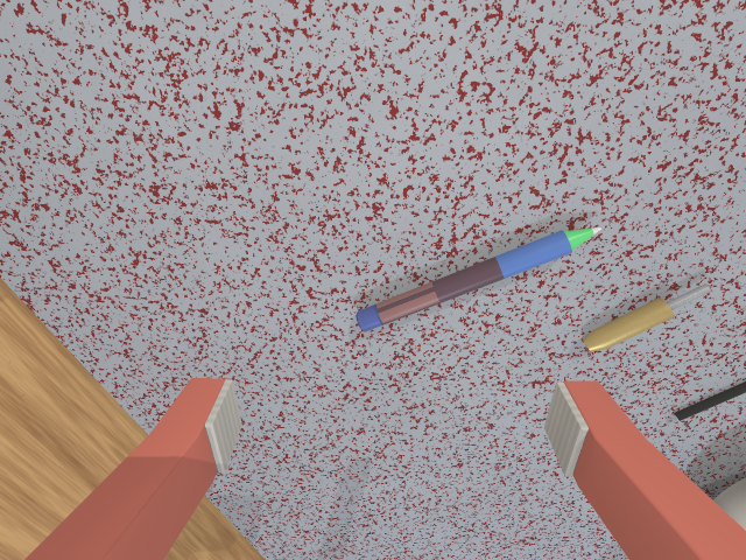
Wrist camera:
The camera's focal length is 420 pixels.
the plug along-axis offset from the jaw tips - 8.5 cm
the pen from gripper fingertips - 9.2 cm
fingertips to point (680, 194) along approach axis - 9.2 cm
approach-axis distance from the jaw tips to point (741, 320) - 9.4 cm
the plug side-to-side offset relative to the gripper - right by 11.4 cm
